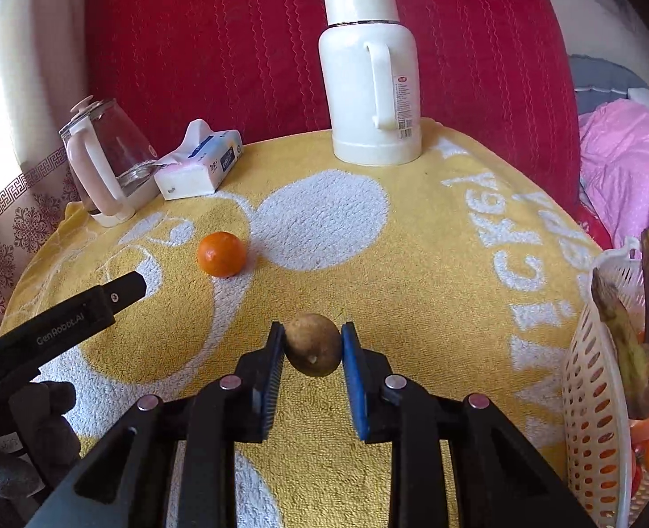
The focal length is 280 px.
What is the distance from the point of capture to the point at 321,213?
9.81 inches

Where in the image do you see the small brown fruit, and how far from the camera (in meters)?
(313, 345), 0.106 meters

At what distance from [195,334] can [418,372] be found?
0.491ft

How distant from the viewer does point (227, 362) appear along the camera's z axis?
0.159 metres

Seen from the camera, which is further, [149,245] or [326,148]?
[326,148]

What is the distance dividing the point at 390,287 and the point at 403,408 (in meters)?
0.124

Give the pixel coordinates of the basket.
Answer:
[589, 399]

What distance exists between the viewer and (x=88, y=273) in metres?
0.243

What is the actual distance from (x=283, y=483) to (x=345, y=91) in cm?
35.4

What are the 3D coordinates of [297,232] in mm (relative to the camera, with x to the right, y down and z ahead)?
(-24, -28, 238)

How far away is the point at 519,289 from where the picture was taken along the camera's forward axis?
0.162 meters

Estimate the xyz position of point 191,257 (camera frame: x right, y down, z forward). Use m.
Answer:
(-0.124, -0.006, 0.234)

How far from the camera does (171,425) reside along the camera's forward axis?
59 millimetres

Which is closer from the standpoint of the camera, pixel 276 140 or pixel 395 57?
pixel 395 57

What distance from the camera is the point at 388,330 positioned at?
0.531 ft

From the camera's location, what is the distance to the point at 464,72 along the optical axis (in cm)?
57.2

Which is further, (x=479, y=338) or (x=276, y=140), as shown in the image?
(x=276, y=140)

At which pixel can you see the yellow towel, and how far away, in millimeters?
[425, 291], 178 millimeters

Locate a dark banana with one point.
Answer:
(635, 345)

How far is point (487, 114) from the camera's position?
617 millimetres

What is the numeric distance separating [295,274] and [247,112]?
64.5 cm
